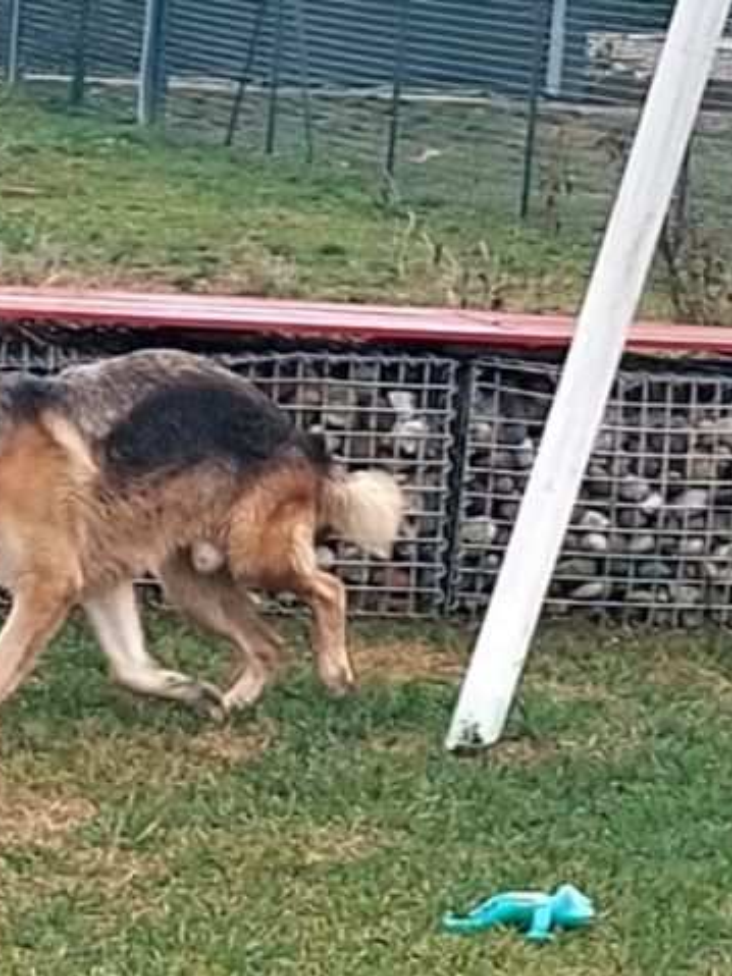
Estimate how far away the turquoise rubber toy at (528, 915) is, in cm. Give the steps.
Endpoints: (442, 925), (594, 906)
Actual span ~ 27.5 cm
Apparent span = sqrt((594 - 442)**2 + (925 - 906)**2) = 153 px
Focal length ~ 2820 px
Depth = focal length * actual span / apparent span = 2820 * 27.5 / 153 = 506.9 cm
